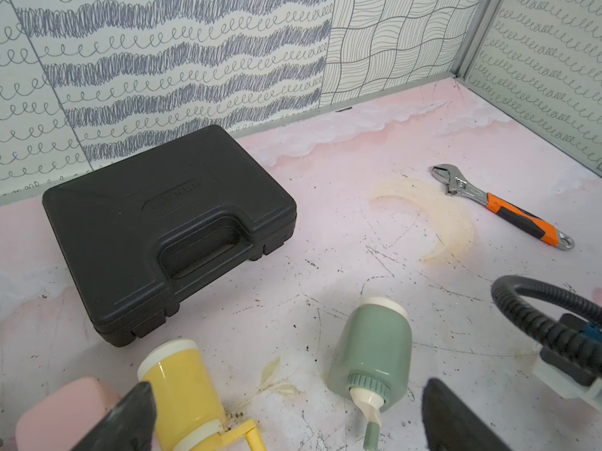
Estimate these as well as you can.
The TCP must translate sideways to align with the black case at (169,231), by 4.9 in left.
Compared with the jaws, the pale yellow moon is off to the right.
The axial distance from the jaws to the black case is 9.0 in.
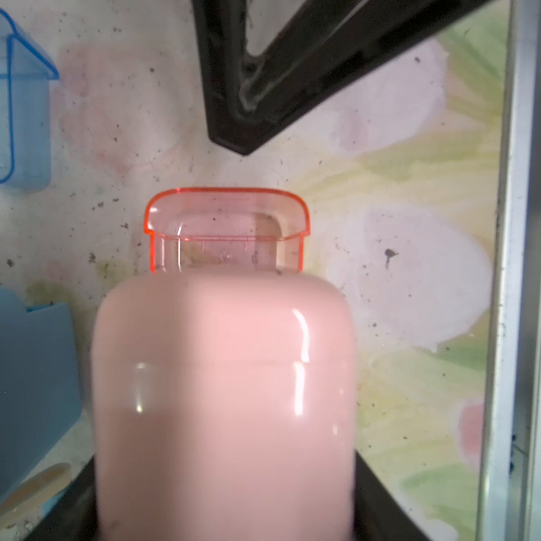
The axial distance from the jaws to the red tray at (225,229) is 2.5 in.
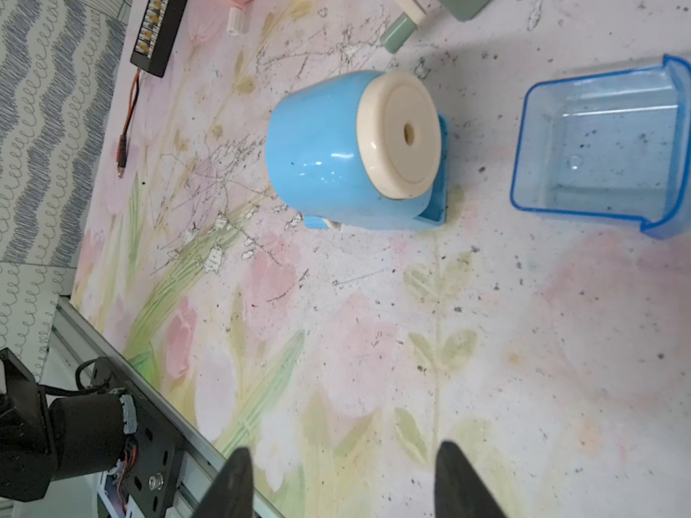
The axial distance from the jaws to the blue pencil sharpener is 4.1 in.
